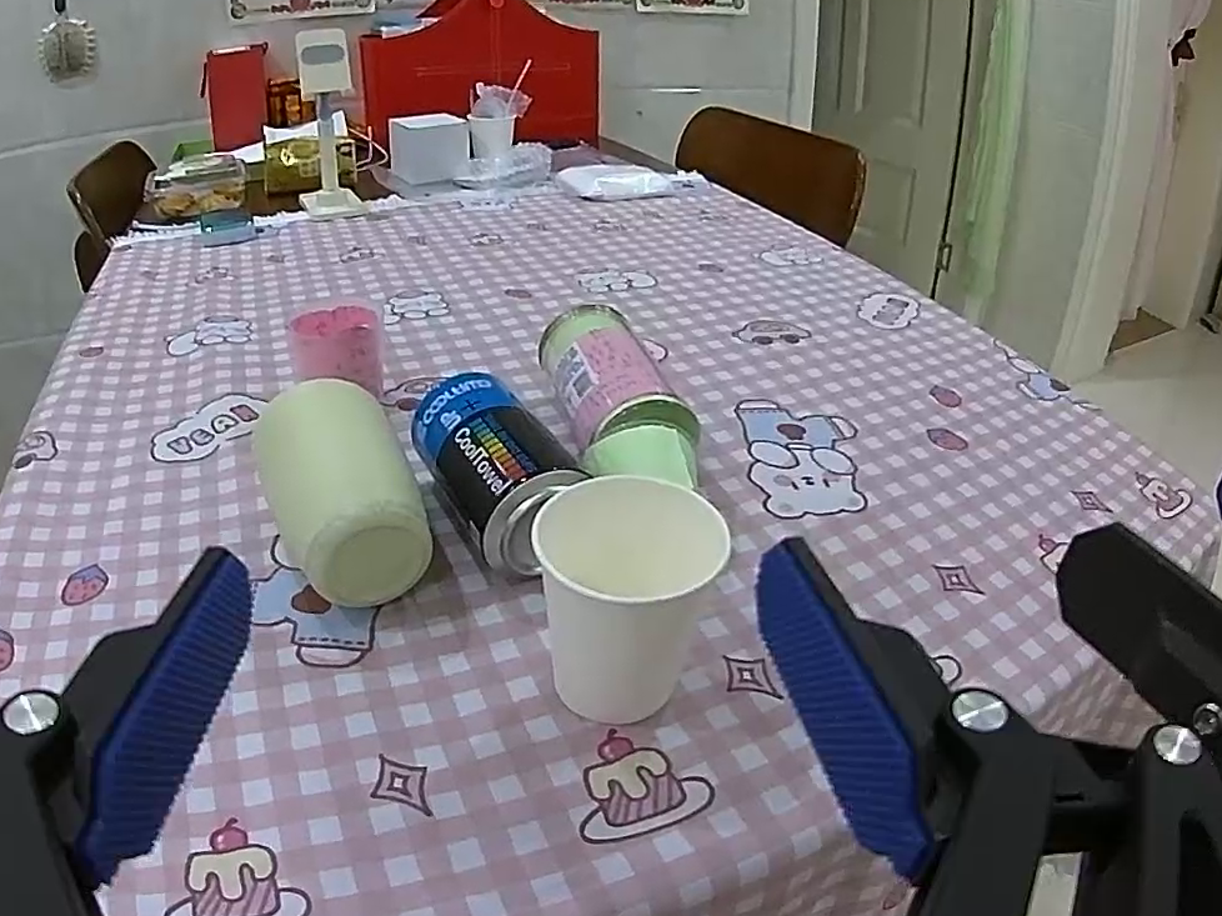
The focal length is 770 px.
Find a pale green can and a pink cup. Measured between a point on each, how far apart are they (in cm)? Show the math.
Pale green can: at (345, 496), depth ≈ 33.2 cm
Pink cup: at (339, 346), depth ≈ 48.2 cm
Difference across the image ≈ 7.5 cm
Depth difference = 48.2 − 33.2 = 15.0 cm
Total distance = √(difference across the image² + depth difference²) = √(7.5² + 15.0²) = 16.8 cm
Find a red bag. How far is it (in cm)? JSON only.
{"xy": [482, 65], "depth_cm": 124.7}
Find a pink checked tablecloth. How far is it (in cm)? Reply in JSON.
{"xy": [495, 815], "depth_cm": 25.2}
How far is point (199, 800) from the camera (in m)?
0.249
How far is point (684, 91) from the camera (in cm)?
161.1
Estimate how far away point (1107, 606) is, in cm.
8.5
